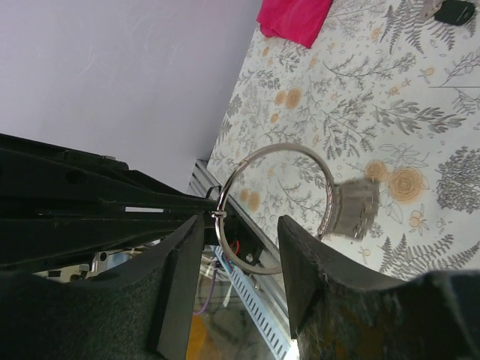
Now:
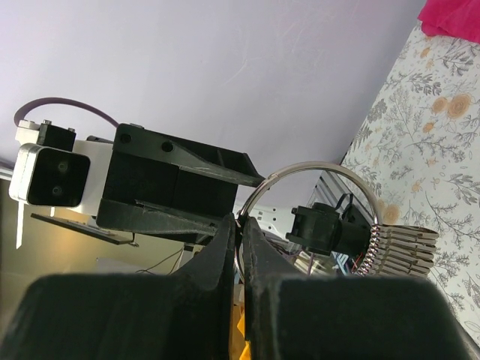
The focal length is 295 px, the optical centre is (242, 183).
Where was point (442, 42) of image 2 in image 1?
[276, 42]
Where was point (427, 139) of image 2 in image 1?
[274, 129]
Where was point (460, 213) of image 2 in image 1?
[303, 191]
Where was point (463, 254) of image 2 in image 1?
[308, 226]
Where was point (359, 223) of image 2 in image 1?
[229, 213]
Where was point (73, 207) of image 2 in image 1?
moved
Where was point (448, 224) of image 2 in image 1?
[296, 202]
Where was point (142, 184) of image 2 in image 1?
moved
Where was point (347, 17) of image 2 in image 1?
[196, 15]
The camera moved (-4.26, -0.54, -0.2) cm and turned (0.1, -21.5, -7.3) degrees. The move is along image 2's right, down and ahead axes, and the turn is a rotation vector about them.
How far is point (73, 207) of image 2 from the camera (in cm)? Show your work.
Match in image 1: it moved, so can't triangulate
Depth ≈ 22.1 cm
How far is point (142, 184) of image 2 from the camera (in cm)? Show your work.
Match in image 1: it moved, so can't triangulate
Depth ≈ 21.5 cm
